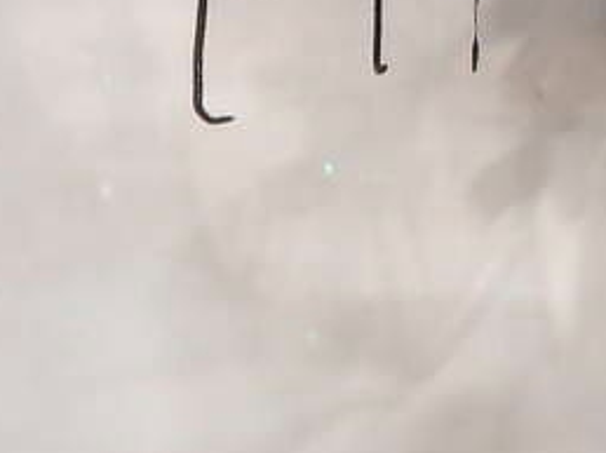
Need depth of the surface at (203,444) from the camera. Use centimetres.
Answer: 37.0 cm.
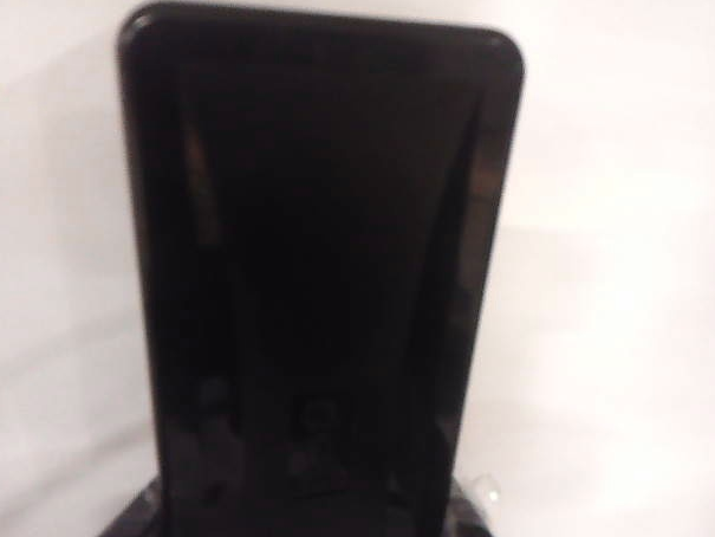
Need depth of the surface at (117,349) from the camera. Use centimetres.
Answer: 10.6 cm.
